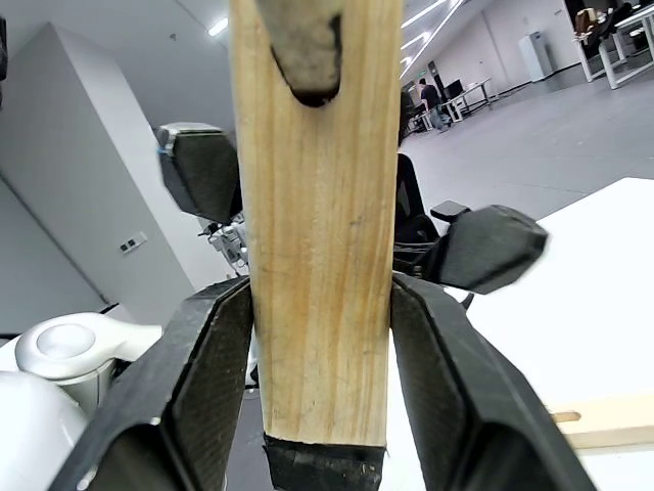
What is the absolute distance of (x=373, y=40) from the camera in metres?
0.06

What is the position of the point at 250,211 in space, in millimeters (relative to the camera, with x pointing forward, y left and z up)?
(85, 20, 15)

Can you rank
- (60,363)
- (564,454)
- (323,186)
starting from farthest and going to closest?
1. (60,363)
2. (323,186)
3. (564,454)

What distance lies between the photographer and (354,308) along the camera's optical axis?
0.09 metres

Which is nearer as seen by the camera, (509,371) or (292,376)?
(509,371)

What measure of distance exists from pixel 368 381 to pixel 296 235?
0.05m

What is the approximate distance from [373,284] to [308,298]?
19 millimetres

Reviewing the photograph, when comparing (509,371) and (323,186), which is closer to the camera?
(509,371)

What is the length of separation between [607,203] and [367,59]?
71.1cm

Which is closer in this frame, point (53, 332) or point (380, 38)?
point (380, 38)

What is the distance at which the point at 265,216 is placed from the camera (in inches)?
3.16

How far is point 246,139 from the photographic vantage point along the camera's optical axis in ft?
0.24

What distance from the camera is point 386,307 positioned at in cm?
8.7

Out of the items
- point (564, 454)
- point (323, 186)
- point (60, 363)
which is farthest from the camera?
point (60, 363)

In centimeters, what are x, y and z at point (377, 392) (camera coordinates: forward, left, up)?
(9.9, -1.7, -4.0)

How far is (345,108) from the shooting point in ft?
0.22

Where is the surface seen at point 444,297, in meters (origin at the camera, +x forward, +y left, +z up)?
(0.078, -0.030, -0.008)

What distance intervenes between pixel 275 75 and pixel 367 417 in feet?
0.31

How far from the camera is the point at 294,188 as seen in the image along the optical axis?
80 millimetres

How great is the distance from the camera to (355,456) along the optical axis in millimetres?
100

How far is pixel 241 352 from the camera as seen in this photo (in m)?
0.07

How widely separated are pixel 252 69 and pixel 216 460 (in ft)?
0.28

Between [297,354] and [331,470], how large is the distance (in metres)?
0.04
